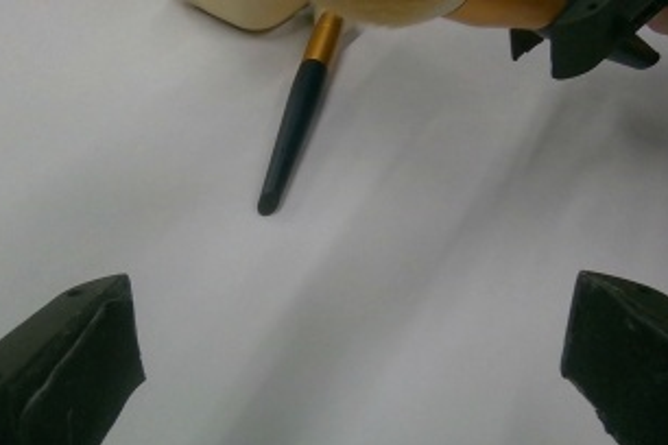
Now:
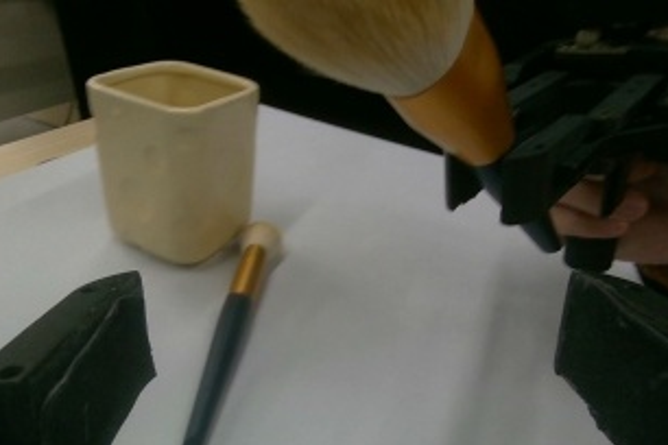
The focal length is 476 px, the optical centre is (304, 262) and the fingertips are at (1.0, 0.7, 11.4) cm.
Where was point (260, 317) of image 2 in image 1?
[335, 91]
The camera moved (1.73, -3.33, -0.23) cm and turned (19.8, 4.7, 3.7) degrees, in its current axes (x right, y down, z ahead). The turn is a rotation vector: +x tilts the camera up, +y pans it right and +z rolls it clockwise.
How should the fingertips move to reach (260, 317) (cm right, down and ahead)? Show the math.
Same point in image 1: (335, 91)
Lens distortion: small
Without the rotation = (335, 91) rotated by (-19.8, -4.7, -3.7) degrees = (290, 262)
Shift in y = 262 - 317 = -55 px
Pixels from centre = 262 - 262 = 0 px
Depth = (focal length * move down - pixels from centre * move ahead) / shift = (476 * (-3.33) - 0 * (-0.23)) / (-55) = (-1585.08 - 0) / (-55) = -1585.08 / (-55) = 28.8 cm
Right of the camera = (x - centre x) * depth / focal length = (260 - 304) * 28.8 / 476 = -2.7 cm
Down from the camera = (y - centre y) * depth / focal length = (317 - 262) * 28.8 / 476 = 3.3 cm
From the fingertips = (right, down, depth) - fingertips = (-2.7, 3.3, 28.8) - (1.0, 0.7, 11.4) = (-3.7, 2.6, 17.4) cm
Would closing now pinch that exact spot? no
